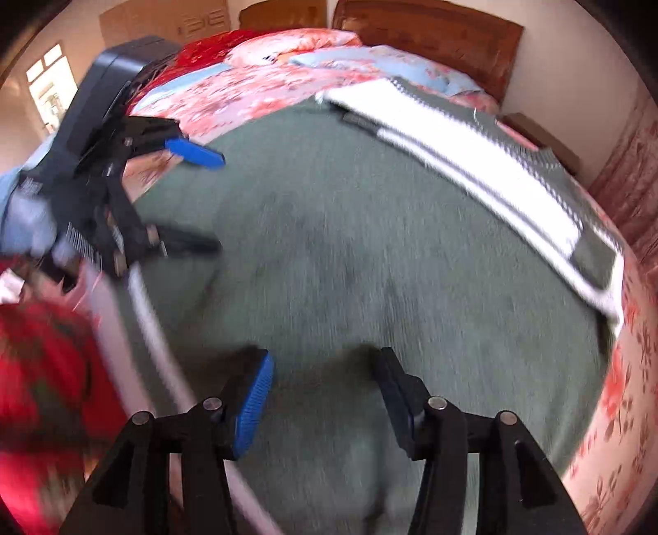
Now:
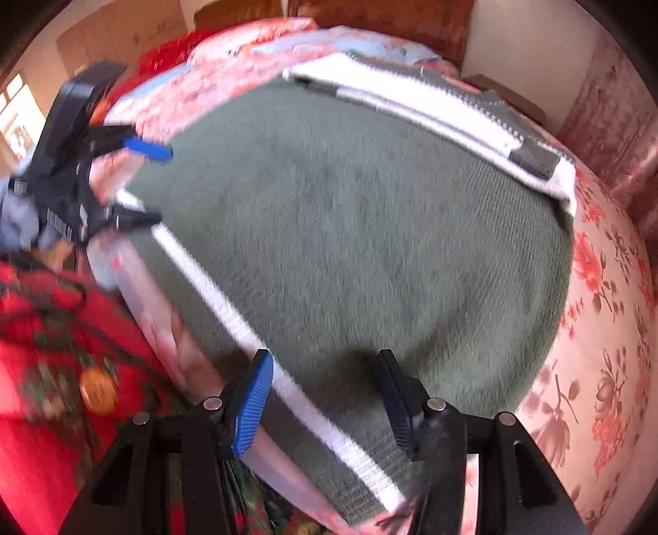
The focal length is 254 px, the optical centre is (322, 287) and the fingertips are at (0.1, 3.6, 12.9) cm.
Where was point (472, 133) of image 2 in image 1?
[533, 220]
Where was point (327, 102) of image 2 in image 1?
[364, 142]
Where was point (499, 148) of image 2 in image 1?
[560, 245]
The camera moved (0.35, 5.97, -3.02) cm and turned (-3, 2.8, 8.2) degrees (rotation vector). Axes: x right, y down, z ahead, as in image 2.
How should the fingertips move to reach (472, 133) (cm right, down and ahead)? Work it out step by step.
Match in image 1: (533, 220)
Lens distortion: too large to triangulate
Depth by eye ~ 18.2 cm
Right of the camera ~ 14.8 cm
Down from the camera ~ -15.0 cm
Offset = (right, down, depth) - fingertips = (14.8, -15.0, 18.2) - (0.1, 3.6, 12.9) = (14.7, -18.6, 5.3) cm
Between the fingers? no
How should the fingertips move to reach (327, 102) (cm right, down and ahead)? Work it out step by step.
Match in image 1: (364, 142)
Lens distortion: too large to triangulate
Depth by eye ~ 20.9 cm
Right of the camera ~ 0.6 cm
Down from the camera ~ -18.9 cm
Offset = (right, down, depth) - fingertips = (0.6, -18.9, 20.9) - (0.1, 3.6, 12.9) = (0.5, -22.5, 8.0) cm
Between the fingers? no
